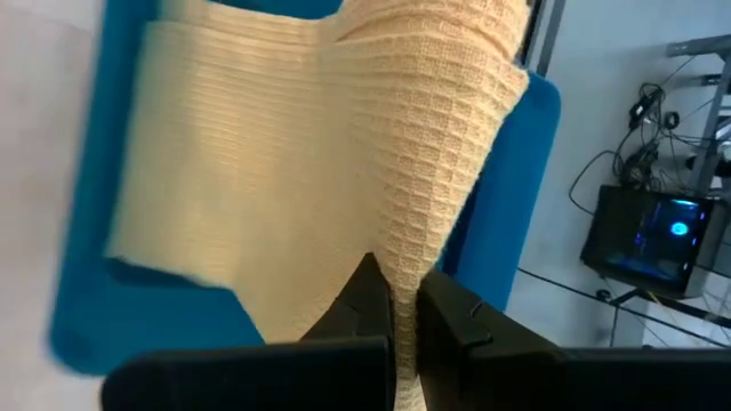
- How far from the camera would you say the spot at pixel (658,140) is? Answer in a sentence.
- Relative to the camera, the spot at pixel (658,140) sits at a depth of 85.4 in.
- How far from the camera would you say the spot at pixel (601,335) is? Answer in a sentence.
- Relative to the camera, the spot at pixel (601,335) sits at a depth of 99.9 in.
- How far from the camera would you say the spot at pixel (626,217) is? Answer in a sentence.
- Relative to the camera, the spot at pixel (626,217) sits at a depth of 81.3 in.
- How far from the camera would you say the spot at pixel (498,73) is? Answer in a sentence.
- Relative to the camera, the spot at pixel (498,73) sits at a depth of 3.1 in.
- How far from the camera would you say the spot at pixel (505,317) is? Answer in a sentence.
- Relative to the camera, the spot at pixel (505,317) sits at a depth of 2.7 in.
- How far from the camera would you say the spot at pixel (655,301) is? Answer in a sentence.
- Relative to the camera, the spot at pixel (655,301) sits at a depth of 90.9 in.
